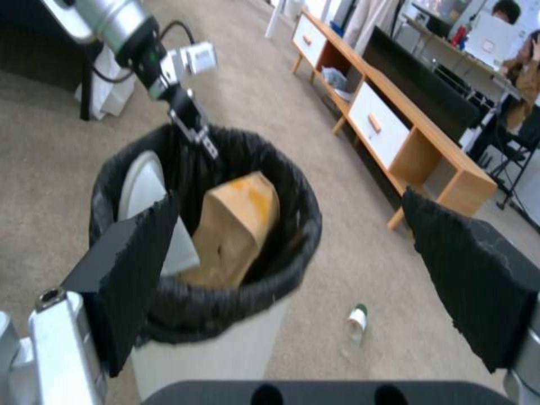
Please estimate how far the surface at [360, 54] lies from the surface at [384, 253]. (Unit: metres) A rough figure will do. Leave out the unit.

1.7

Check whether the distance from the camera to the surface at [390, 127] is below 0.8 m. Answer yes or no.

no

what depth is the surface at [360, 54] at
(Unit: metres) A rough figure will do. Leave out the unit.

2.5

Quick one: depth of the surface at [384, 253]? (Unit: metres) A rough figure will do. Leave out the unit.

1.2

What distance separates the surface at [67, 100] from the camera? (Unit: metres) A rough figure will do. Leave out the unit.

0.9

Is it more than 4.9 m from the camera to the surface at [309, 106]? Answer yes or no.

no

